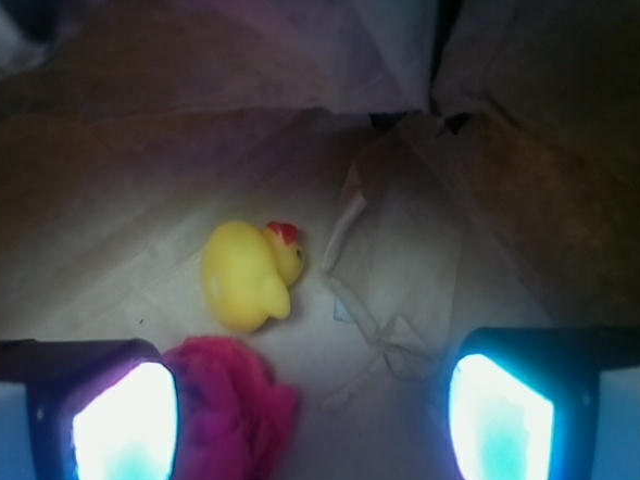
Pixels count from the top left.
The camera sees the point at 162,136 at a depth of 4 in.
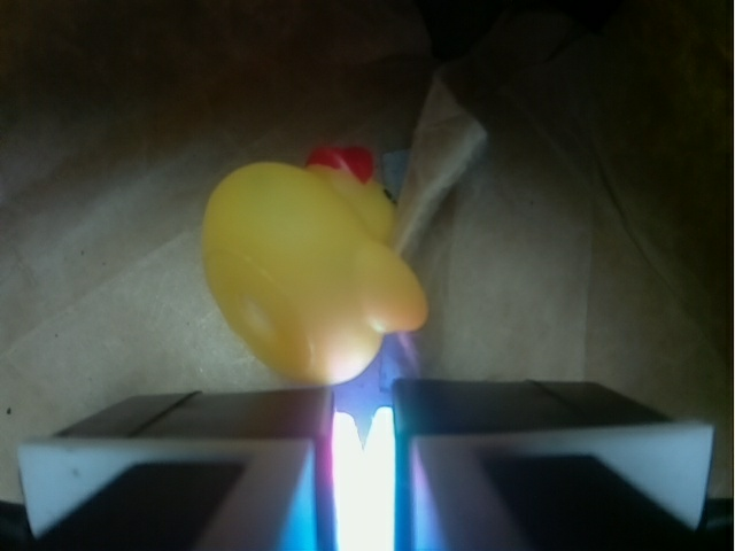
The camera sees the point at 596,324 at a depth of 3 in.
